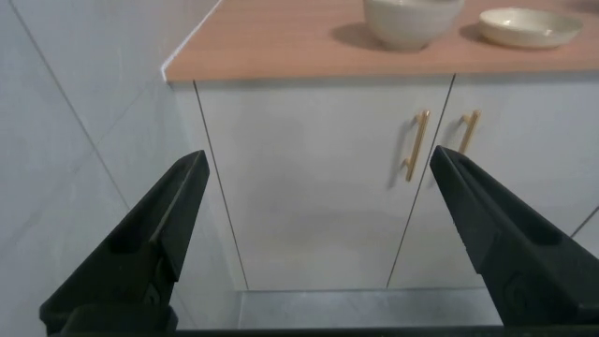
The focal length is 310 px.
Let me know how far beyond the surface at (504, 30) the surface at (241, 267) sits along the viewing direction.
312 millimeters
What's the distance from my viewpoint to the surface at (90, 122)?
259 millimeters
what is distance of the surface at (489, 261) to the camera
90 millimeters
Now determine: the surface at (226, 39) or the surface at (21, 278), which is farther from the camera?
the surface at (226, 39)
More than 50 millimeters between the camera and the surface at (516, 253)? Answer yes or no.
yes
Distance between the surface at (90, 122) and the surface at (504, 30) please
553 millimeters
